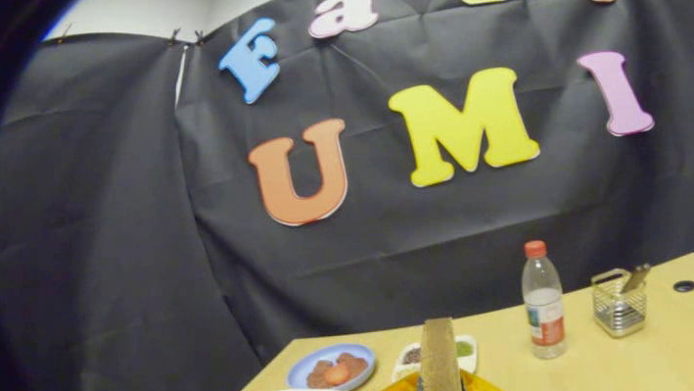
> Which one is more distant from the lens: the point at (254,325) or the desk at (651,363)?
The point at (254,325)
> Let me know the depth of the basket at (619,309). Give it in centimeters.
33.6 cm
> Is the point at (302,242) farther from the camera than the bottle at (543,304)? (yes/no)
Yes
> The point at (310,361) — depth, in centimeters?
62.9 cm
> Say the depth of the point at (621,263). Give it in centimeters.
62.7 cm
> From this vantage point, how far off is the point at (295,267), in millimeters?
917 mm
